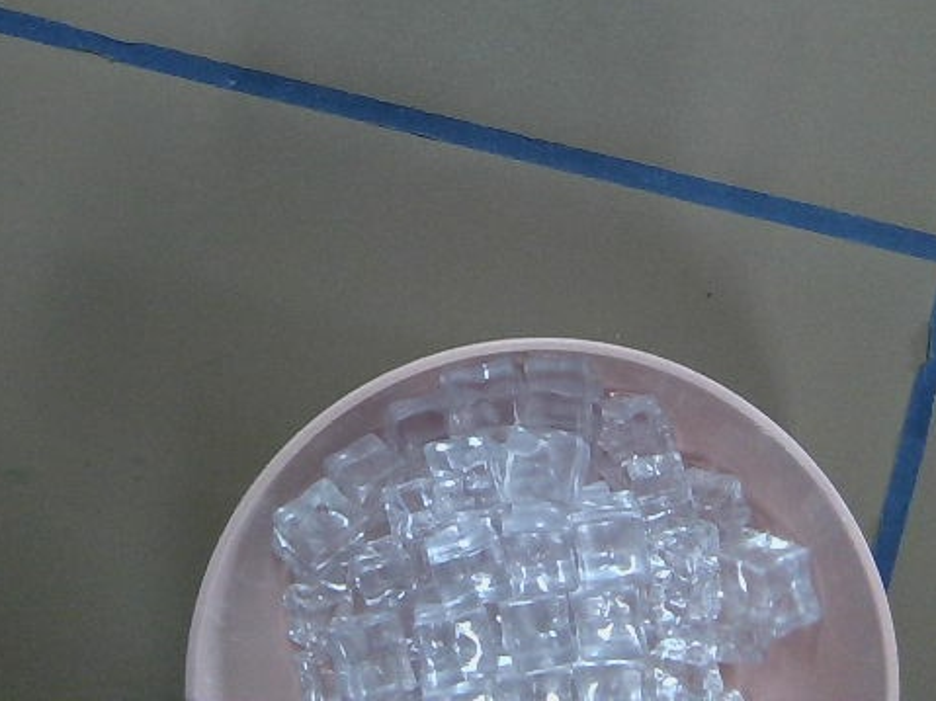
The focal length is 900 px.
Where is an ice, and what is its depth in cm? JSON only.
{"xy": [540, 643], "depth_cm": 29.4}
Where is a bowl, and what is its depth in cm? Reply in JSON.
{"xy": [839, 660], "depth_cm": 27.6}
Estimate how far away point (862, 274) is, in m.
0.35
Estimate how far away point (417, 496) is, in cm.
30.1
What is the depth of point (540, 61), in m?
0.35
